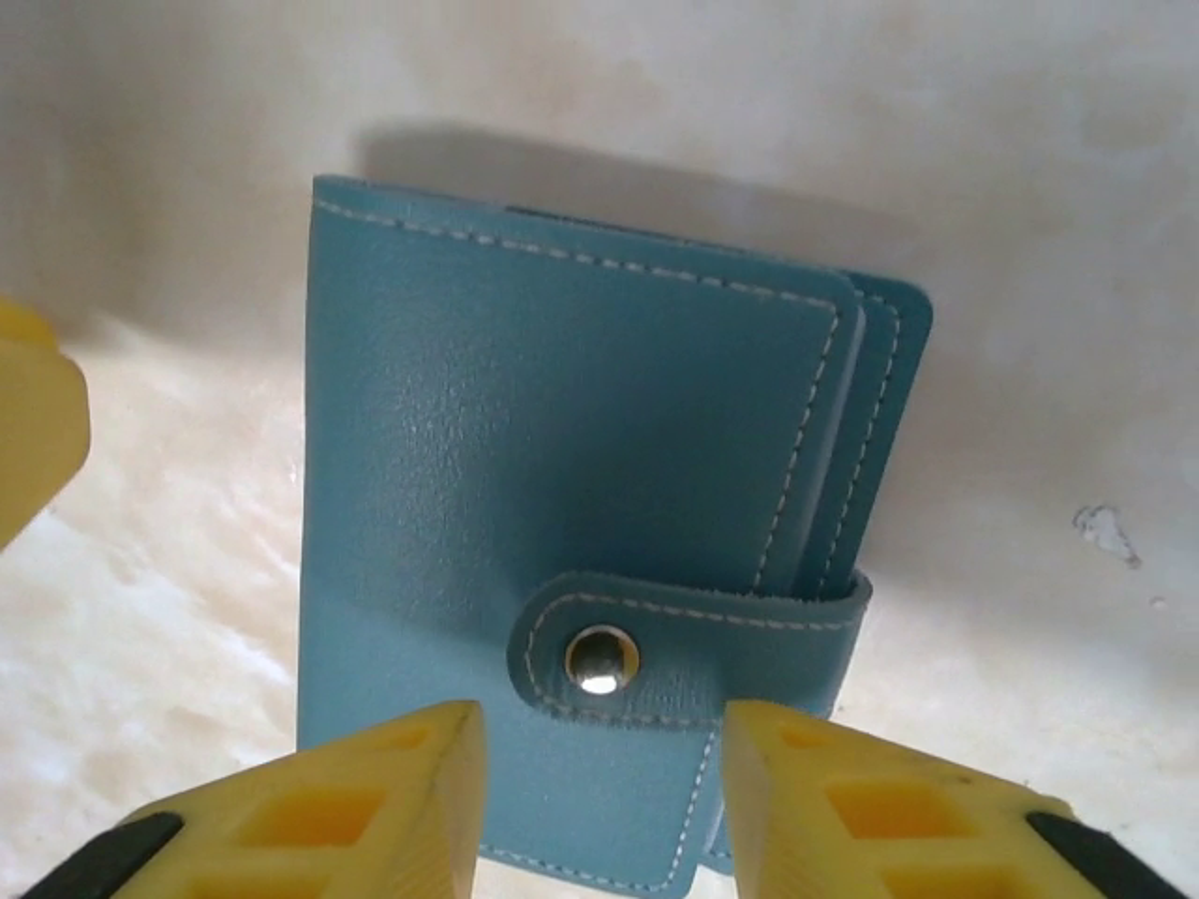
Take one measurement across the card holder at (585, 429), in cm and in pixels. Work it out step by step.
Physical size ~ 8.0 cm
Edges: (306, 497), (864, 608)
Size in pixels = sqrt((864 - 306)**2 + (608 - 497)**2) = 569 px
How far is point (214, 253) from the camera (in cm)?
11.1
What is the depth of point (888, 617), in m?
0.115
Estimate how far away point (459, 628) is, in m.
0.106
